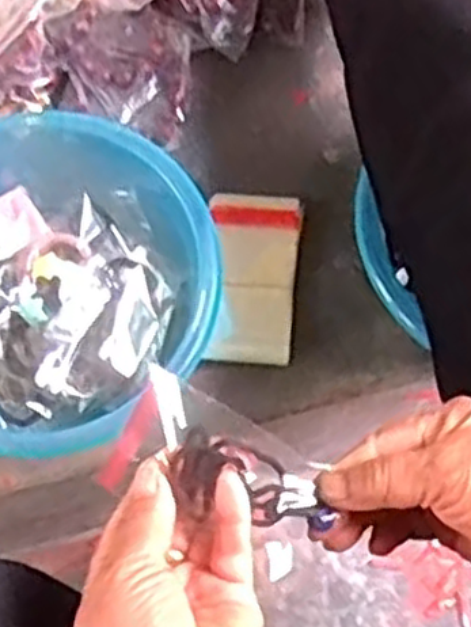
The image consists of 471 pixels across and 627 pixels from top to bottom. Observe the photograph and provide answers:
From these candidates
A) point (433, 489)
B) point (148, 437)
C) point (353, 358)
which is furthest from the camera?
point (353, 358)

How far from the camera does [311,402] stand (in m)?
0.637

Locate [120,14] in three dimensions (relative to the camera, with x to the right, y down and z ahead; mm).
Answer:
(-83, -213, 727)

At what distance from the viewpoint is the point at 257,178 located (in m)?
0.706

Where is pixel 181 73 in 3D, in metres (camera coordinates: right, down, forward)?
(-0.038, -0.169, 0.713)

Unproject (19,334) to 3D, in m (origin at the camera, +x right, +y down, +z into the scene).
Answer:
(-0.140, 0.015, 0.614)

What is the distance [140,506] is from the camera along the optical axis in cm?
38.6

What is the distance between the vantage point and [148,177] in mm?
655

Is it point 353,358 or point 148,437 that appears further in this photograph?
point 353,358

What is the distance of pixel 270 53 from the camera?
731mm

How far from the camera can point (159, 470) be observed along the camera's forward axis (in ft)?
1.297

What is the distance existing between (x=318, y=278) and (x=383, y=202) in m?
0.118

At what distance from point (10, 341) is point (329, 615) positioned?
1.163ft

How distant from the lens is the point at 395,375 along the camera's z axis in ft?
2.103

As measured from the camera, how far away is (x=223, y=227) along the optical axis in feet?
2.207

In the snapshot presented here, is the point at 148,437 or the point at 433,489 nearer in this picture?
the point at 433,489

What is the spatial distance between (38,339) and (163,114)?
199mm

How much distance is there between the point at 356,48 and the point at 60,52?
0.232 m

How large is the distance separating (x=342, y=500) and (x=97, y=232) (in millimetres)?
308

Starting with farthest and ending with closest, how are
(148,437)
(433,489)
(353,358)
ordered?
(353,358)
(148,437)
(433,489)

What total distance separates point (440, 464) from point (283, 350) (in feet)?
0.902

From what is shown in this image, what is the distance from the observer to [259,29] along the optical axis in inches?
28.75
